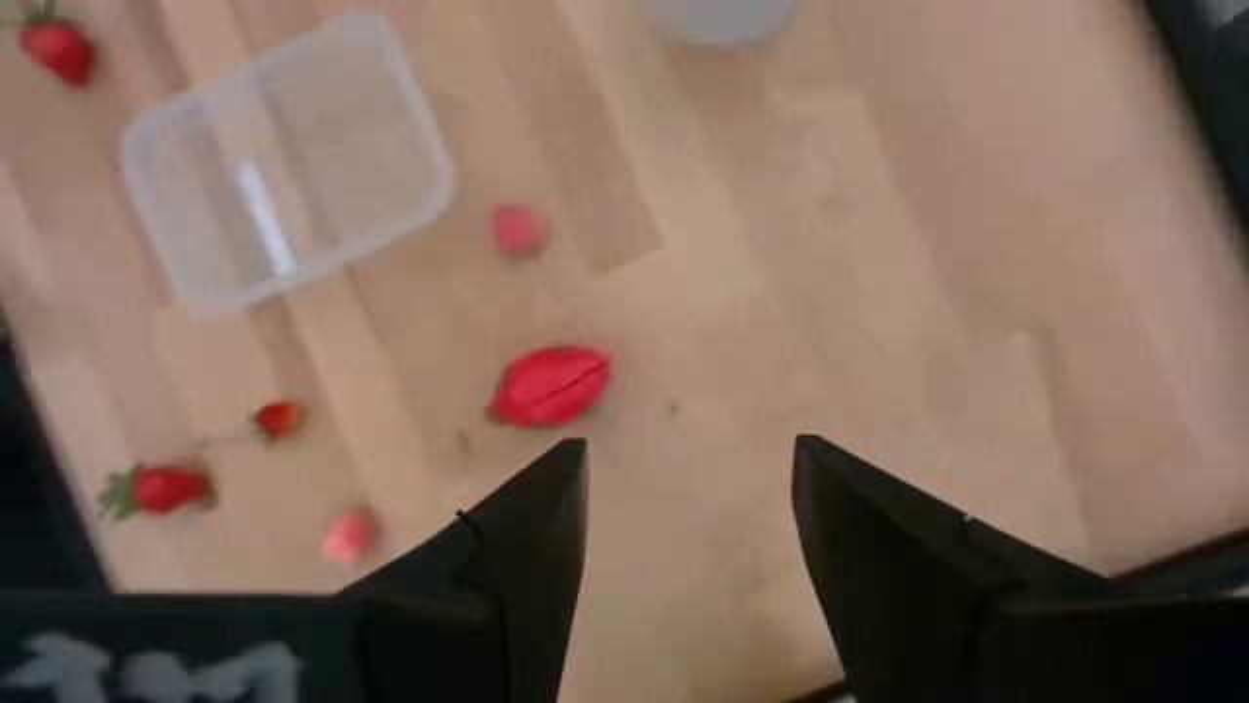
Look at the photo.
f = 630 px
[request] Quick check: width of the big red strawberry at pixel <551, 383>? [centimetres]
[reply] 4.3 centimetres
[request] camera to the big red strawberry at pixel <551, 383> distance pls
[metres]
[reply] 0.345 metres
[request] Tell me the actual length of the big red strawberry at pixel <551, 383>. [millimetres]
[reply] 61 millimetres
